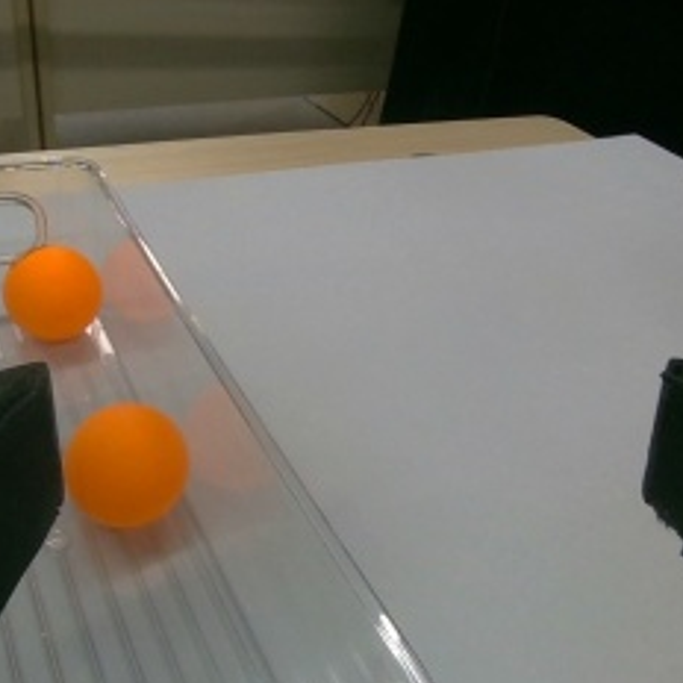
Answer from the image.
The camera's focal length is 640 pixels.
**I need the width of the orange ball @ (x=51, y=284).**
3.6 centimeters.

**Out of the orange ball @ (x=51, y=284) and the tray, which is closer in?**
The tray.

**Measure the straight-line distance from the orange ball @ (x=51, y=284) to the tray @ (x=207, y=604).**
13.9 centimeters.

